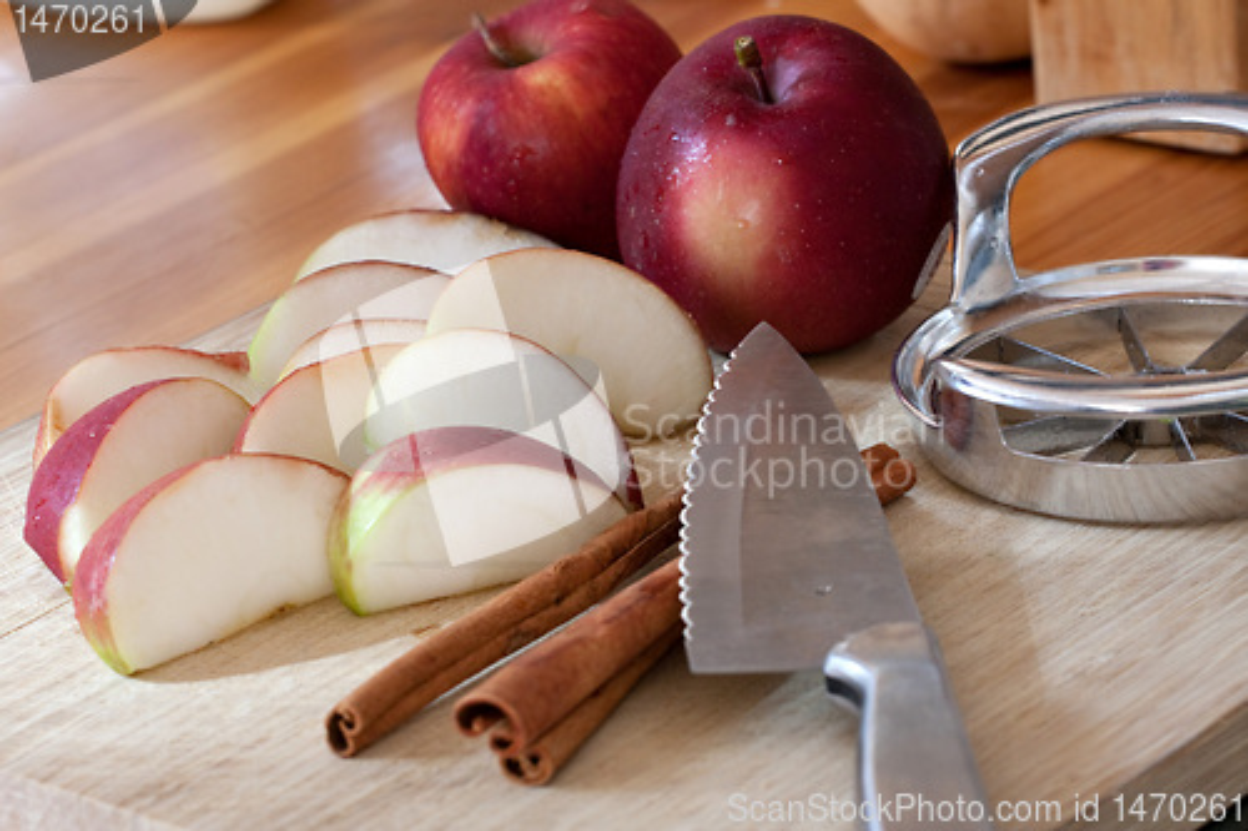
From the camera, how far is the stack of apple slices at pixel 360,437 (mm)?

617 mm

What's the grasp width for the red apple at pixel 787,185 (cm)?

8.0 cm

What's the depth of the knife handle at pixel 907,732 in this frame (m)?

0.497 m

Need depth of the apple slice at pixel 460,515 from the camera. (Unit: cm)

58.1 cm

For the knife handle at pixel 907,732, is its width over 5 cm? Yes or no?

no

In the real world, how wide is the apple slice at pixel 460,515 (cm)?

3.5 cm

